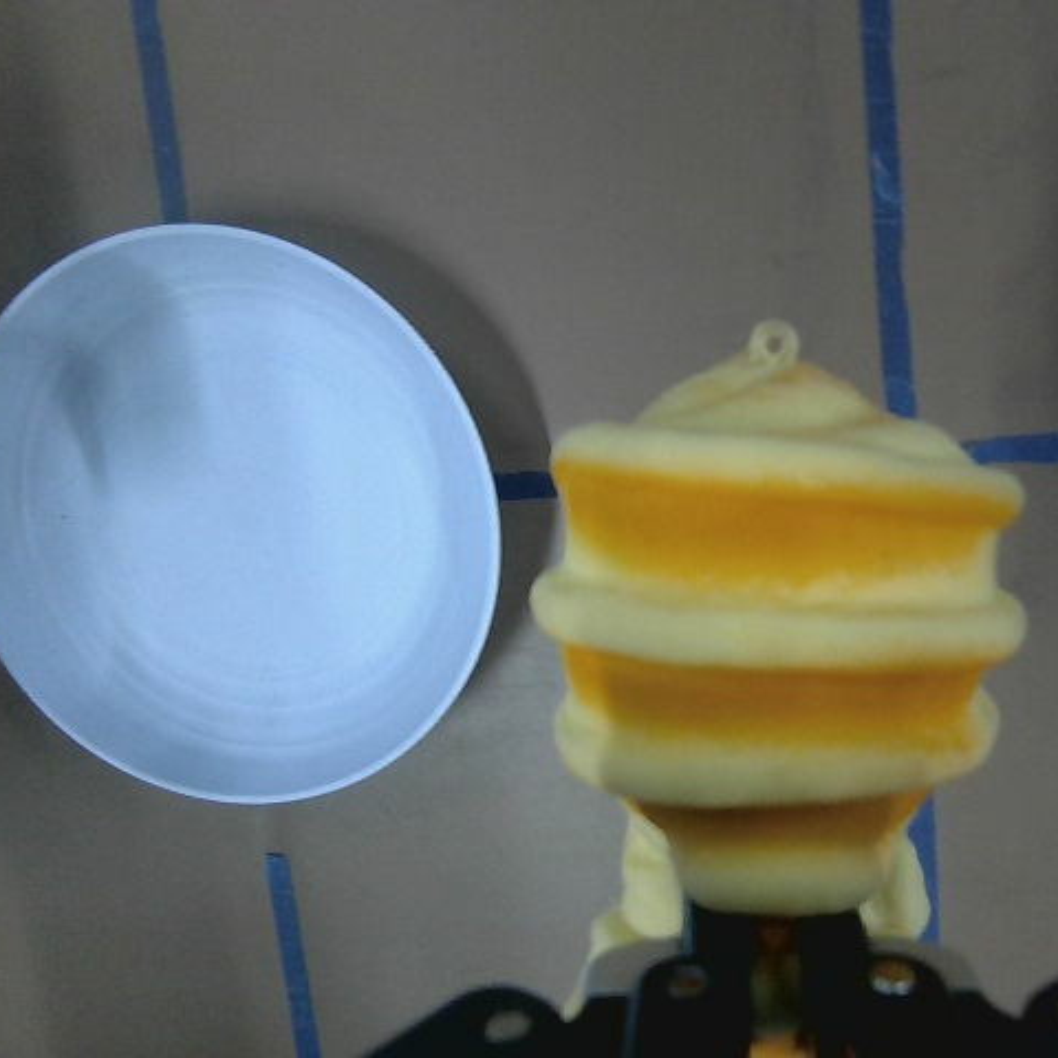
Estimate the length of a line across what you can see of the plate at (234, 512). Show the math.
Physical span ≈ 20.0 cm
Edges: (236, 228), (236, 801)
Span in pixels = 801 − 228 = 573 px
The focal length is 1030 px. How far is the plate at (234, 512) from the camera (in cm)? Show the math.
Depth = focal length × physical span ÷ span in pixels = 1030 × 20.0 ÷ 573 = 36.0 cm
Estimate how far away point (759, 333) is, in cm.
33.6
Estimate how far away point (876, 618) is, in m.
0.119
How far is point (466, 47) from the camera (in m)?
0.337
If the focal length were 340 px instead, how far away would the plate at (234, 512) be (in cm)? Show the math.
Depth = focal length × physical span ÷ span in pixels = 340 × 20.0 ÷ 573 = 11.9 cm
